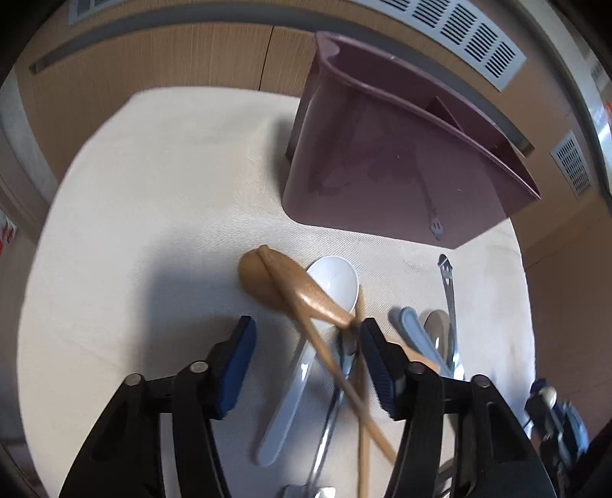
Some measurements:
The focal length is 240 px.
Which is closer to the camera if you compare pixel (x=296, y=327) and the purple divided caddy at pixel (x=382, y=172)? purple divided caddy at pixel (x=382, y=172)
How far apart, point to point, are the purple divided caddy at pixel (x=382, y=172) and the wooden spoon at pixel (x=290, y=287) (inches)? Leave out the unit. 3.0
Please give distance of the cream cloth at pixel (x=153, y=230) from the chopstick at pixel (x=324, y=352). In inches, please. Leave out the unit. 5.2
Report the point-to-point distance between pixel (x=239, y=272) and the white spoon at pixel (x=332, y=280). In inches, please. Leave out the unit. 2.3
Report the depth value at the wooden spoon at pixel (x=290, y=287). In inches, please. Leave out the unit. 5.0
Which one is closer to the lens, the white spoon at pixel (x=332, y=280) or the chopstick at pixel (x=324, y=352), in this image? chopstick
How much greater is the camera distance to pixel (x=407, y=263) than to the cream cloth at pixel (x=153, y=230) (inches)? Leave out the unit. 1.7
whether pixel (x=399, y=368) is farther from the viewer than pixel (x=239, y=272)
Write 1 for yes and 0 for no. 0
